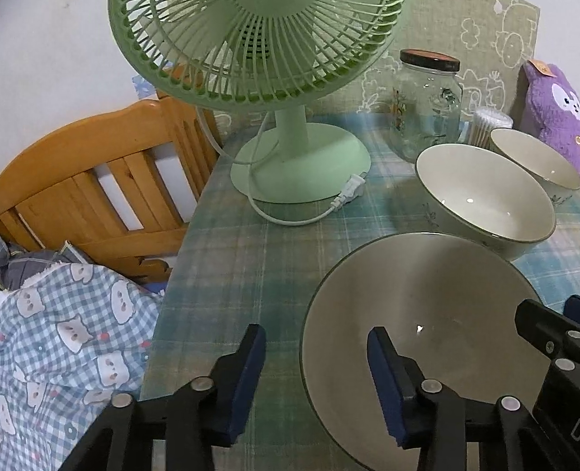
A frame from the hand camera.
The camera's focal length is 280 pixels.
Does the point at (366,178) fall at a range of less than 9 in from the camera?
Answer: no
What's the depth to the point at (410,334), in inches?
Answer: About 5.7 in from the camera.
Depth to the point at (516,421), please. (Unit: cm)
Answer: The depth is 4.4 cm.
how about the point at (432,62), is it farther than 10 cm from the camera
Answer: yes
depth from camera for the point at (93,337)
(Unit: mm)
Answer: I'd estimate 453 mm.
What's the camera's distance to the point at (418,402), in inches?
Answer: 2.5 in, roughly.
